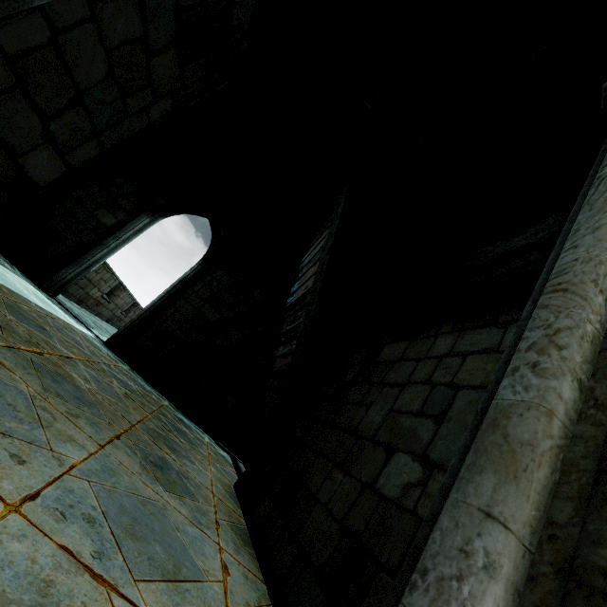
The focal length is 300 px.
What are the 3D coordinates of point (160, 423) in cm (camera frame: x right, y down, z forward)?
(-216, 181, 459)

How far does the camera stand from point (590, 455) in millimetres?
667

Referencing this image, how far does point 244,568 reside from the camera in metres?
2.40

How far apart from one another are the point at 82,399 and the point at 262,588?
7.42ft

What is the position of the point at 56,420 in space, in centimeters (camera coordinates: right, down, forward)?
(-173, 82, 213)

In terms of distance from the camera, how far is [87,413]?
8.85 ft

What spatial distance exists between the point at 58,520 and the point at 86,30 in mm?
2928

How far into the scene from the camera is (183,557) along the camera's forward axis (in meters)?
1.87

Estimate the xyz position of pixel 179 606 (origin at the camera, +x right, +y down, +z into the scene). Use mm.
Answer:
(-596, 1460, 1462)

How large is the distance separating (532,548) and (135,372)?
8079mm

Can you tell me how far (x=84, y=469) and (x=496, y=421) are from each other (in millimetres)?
2249

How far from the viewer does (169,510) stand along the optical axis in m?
2.27

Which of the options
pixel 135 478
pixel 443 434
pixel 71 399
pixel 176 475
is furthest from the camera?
pixel 176 475

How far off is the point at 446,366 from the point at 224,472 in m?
4.16

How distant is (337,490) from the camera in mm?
2609

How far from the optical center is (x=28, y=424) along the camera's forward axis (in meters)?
1.82

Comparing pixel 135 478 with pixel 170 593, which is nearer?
pixel 170 593

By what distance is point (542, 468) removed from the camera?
2.22 ft

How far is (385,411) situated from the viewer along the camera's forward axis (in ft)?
9.62

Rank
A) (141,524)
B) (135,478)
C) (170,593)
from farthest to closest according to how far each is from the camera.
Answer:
(135,478), (141,524), (170,593)

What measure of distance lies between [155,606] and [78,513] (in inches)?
22.0

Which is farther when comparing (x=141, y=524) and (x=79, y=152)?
(x=79, y=152)

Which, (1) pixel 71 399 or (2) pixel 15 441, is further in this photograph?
(1) pixel 71 399
